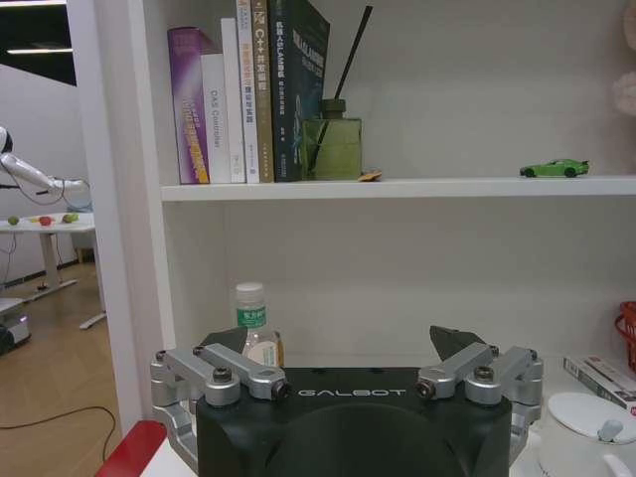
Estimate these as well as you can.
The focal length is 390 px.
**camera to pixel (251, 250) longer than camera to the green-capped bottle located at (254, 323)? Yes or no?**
yes

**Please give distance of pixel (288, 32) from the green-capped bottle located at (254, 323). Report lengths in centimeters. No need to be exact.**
39 centimeters

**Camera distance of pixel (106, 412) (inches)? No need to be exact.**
72 inches

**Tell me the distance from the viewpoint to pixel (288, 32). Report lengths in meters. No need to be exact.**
0.50 meters

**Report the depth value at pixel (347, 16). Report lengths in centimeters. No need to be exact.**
65 centimeters

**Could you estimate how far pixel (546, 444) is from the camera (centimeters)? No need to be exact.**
43 centimeters

